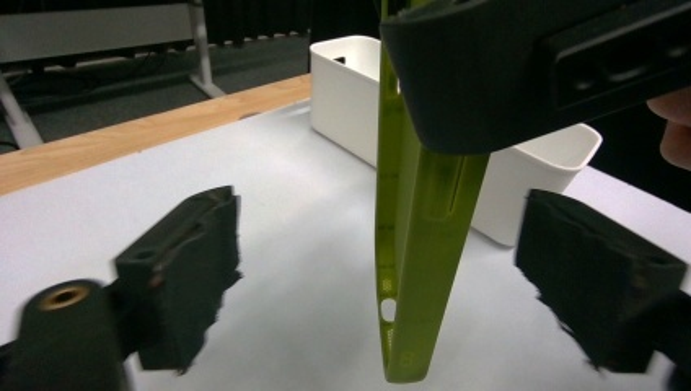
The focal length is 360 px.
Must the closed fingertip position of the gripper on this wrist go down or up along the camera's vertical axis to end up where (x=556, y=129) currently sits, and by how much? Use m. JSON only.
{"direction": "up", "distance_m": 0.017}

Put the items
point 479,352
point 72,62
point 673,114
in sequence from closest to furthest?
point 673,114 → point 479,352 → point 72,62

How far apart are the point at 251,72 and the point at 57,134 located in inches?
39.30

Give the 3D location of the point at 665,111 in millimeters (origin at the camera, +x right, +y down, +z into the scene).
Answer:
(98, -26, 108)

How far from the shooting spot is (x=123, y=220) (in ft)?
0.923

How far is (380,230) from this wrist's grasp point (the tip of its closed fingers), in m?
0.062

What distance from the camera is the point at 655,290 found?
0.207 feet

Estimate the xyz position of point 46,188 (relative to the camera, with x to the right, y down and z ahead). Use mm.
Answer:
(-253, -7, 297)

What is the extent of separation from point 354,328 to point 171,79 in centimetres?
194.2

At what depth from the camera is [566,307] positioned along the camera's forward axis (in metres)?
0.079

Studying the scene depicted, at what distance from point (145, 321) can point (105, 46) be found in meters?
1.747

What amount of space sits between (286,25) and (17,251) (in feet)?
8.131

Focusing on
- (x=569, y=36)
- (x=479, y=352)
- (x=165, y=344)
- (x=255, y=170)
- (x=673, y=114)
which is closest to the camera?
(x=569, y=36)

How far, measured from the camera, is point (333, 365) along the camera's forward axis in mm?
218

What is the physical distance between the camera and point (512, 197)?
28.2 cm

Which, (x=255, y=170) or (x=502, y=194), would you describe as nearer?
(x=502, y=194)

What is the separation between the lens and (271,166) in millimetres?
358

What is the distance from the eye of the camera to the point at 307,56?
91.24 inches

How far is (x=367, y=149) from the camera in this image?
14.38 inches

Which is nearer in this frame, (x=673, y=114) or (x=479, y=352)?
(x=673, y=114)

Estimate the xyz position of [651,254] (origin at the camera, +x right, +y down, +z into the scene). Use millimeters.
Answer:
(57, 11, 65)

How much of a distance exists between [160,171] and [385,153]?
0.859 feet

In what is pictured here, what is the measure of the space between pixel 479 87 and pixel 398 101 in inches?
3.55

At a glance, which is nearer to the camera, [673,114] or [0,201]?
[673,114]

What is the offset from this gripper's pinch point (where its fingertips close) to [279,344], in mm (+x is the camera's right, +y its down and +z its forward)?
(-51, 86, 109)

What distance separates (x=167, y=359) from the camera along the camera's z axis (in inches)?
2.63

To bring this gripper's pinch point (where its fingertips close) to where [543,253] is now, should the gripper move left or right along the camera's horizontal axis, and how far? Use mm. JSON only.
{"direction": "right", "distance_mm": 39}
